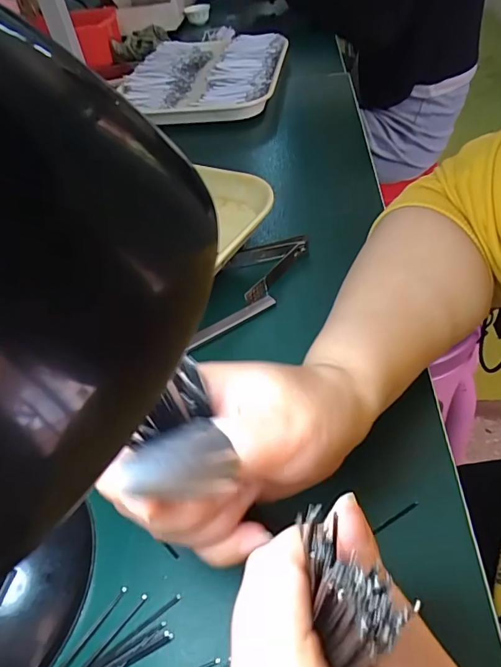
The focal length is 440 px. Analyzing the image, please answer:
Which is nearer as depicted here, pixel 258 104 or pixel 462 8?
pixel 258 104

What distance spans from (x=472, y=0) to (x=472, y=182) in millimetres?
822

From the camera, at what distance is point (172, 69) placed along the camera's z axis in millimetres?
646

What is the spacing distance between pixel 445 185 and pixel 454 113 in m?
0.798

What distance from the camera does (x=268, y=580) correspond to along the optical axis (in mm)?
133

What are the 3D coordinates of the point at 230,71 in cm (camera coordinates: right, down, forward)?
(-2.7, -35.6, 60.4)

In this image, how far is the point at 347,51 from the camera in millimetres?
865

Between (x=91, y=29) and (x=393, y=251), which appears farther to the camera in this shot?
(x=91, y=29)

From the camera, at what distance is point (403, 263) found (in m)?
0.251

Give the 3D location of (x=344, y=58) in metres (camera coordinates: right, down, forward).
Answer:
(0.188, -0.548, 0.886)

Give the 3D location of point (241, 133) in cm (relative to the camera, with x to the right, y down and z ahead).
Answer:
(-1.2, -26.3, 58.4)

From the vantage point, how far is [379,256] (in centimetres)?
26.5

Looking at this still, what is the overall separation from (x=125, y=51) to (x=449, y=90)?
0.623m

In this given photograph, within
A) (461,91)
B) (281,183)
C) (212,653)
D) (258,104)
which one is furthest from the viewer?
(461,91)

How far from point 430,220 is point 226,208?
0.186 m

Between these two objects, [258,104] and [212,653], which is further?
[258,104]

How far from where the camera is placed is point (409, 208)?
274 millimetres

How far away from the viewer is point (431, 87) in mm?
860

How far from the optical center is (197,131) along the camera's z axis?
1.910ft

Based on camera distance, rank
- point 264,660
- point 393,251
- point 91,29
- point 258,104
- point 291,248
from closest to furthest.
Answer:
point 264,660
point 393,251
point 291,248
point 258,104
point 91,29

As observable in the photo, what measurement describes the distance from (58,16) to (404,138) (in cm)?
67.4

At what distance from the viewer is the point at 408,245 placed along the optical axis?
0.257 m

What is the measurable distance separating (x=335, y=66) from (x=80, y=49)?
0.454 metres
